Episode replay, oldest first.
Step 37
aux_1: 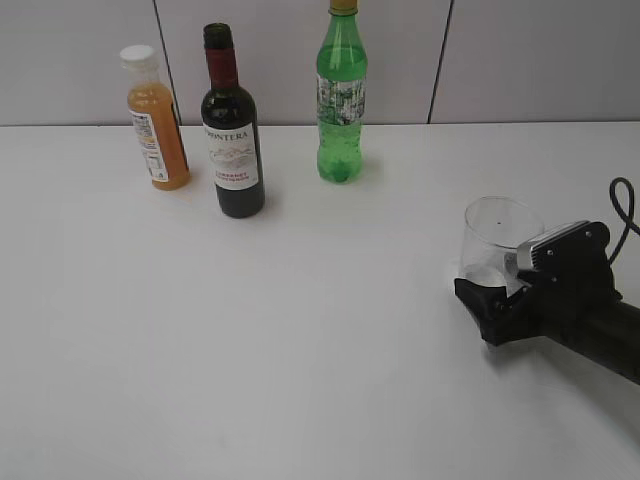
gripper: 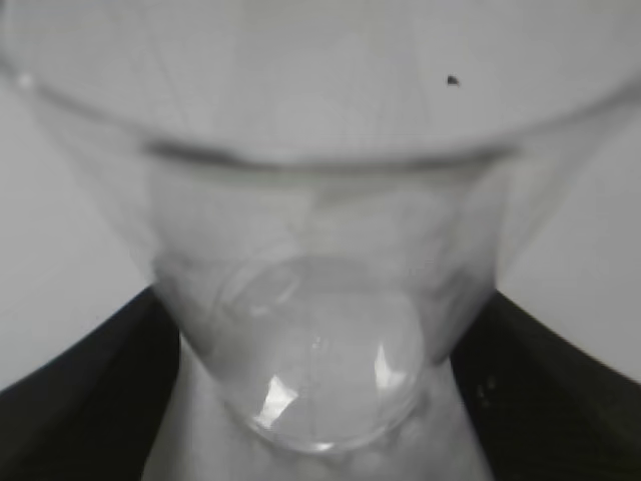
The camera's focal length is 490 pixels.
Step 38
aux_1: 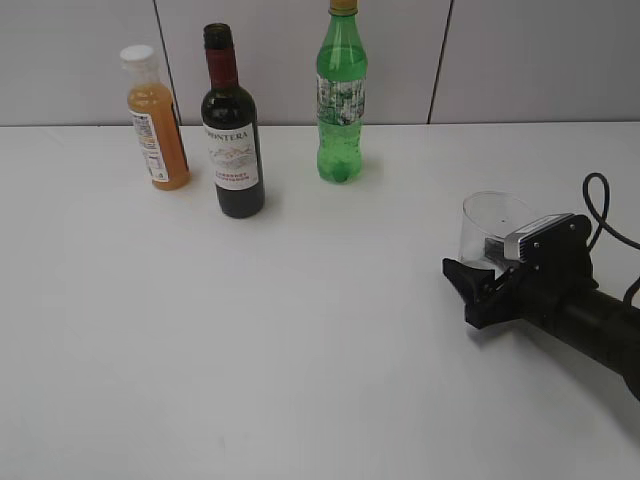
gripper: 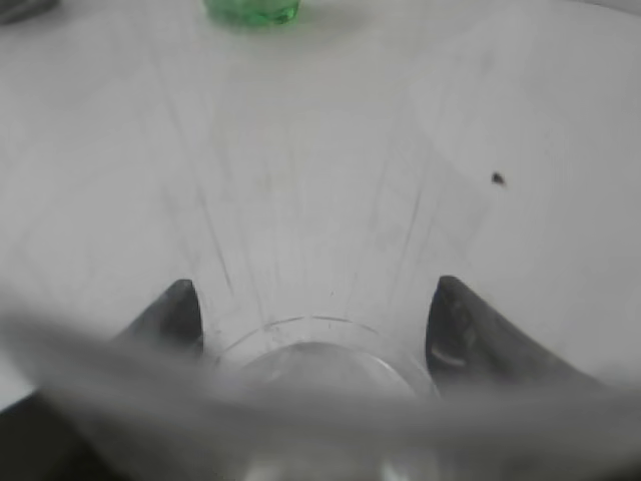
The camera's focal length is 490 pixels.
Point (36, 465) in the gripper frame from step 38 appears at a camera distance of 55 millimeters.
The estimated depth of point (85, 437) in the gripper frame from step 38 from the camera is 65 millimeters.
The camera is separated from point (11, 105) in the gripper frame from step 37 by 179 millimeters.
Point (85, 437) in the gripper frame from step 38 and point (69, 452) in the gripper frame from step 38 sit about 6 millimeters from each other.
